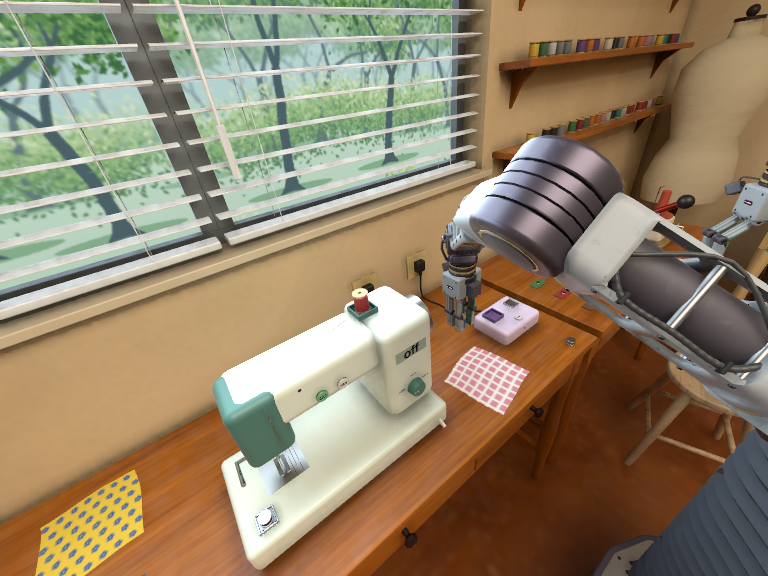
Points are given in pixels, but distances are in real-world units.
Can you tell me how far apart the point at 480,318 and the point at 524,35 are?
34.71 inches

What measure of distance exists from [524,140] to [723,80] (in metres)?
0.89

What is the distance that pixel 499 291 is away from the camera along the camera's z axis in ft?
3.76

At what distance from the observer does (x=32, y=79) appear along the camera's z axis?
204.3cm

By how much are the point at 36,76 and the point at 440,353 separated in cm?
311.7

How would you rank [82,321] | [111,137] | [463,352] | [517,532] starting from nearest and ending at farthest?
1. [82,321]
2. [463,352]
3. [517,532]
4. [111,137]

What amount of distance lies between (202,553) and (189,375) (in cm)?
35.7

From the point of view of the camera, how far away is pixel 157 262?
63.8 centimetres

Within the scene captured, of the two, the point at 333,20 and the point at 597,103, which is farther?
the point at 333,20

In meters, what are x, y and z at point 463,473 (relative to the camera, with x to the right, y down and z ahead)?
(0.176, 0.411, 0.694)

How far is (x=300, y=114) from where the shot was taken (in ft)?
10.12

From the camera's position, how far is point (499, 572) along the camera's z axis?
1070 mm

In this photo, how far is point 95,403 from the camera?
0.65m

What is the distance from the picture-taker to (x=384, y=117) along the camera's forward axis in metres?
3.63

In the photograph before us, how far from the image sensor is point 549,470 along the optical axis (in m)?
1.32

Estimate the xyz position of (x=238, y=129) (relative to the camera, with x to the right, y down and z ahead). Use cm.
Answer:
(-131.1, -142.9, 282.5)

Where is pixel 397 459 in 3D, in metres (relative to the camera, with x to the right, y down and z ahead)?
(0.028, 0.355, 0.649)

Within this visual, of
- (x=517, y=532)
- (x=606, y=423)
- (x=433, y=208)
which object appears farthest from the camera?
(x=606, y=423)

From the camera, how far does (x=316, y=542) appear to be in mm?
543

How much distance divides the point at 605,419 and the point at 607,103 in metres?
1.46

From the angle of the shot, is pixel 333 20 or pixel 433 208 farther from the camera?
pixel 333 20

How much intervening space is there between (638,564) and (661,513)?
1.695 ft

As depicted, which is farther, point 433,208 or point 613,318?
point 433,208
